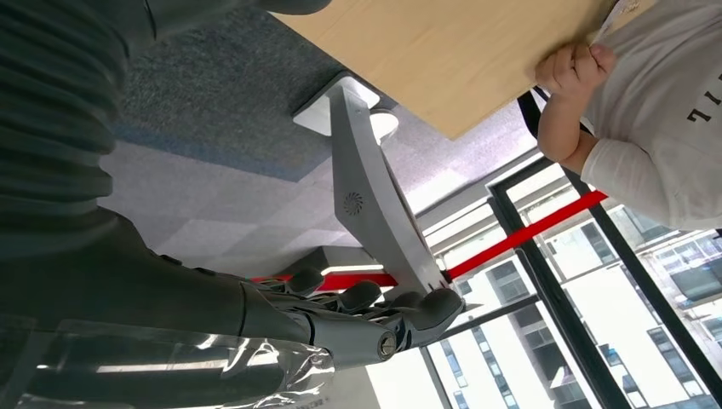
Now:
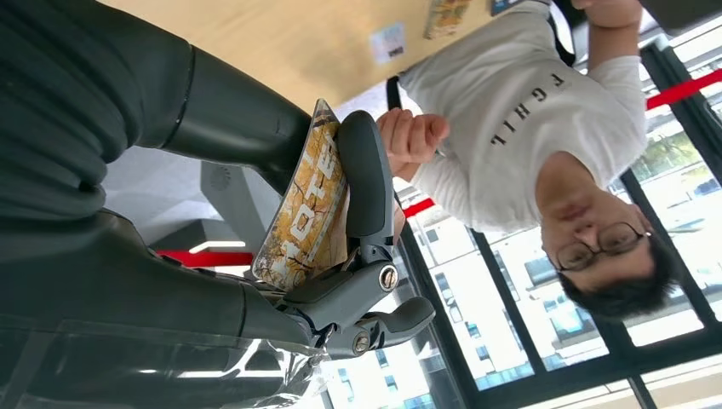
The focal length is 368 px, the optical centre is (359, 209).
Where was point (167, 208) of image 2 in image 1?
[293, 237]
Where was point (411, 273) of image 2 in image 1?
[540, 288]
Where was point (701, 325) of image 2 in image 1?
out of view
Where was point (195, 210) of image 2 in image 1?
[317, 238]
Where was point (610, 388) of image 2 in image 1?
out of view
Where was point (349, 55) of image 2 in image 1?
[518, 56]
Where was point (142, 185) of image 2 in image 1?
[274, 218]
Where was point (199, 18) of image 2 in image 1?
[392, 42]
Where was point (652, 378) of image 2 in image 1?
out of view
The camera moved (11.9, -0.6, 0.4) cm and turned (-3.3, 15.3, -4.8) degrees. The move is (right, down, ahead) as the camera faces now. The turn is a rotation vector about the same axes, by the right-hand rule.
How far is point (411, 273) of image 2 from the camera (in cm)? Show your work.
Match in image 1: (540, 288)
Lens distortion: small
Without the rotation = (540, 288) rotated by (3.3, -15.3, 4.8) degrees = (423, 270)
Disparity in x = 423 - 411 = 12 px
Pixels from centre = 423 - 359 = 64 px
Depth = (focal length · move right - pixels from centre · move ahead) / disparity = (368 · 11.9 - 64 · 0.4) / 12 = (4379.2 - 25.6) / 12 = 4353.6 / 12 = 362.8 cm
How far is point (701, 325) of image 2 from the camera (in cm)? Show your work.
Match in image 1: out of view, so can't triangulate
Depth by eye ≈ 246.9 cm
